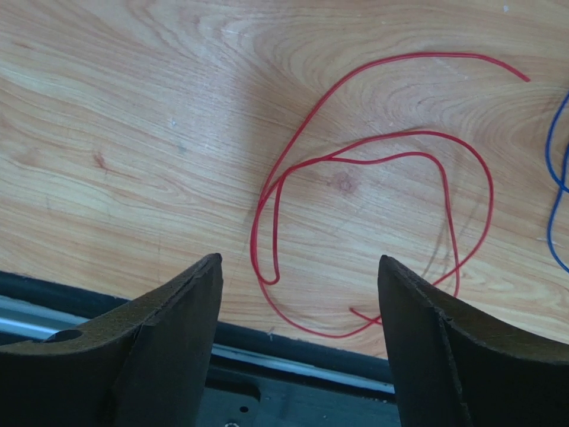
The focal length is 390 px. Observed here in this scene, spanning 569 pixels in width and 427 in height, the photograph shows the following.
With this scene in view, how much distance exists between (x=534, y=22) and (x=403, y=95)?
68 mm

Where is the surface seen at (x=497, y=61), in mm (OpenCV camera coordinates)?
(103, -73, 180)

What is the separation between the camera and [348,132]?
200 millimetres

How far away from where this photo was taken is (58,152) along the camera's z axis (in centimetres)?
20.7

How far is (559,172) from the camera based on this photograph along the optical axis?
206 millimetres

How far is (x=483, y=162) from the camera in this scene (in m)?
0.205

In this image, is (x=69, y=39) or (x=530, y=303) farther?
(x=530, y=303)

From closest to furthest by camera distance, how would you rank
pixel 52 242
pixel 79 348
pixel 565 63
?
pixel 79 348, pixel 565 63, pixel 52 242

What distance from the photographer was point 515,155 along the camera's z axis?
20.3cm

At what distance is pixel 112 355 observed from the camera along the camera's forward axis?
64 mm

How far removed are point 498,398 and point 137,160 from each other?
19.6 cm

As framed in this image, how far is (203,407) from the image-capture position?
27.8 centimetres

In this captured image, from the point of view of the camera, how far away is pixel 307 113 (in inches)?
7.73

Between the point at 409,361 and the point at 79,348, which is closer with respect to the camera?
the point at 79,348

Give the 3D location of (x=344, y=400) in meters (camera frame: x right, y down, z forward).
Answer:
(0.045, 0.141, 0.285)

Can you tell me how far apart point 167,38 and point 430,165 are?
0.148 meters

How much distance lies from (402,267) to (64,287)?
0.219 metres

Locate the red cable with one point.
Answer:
(260, 222)
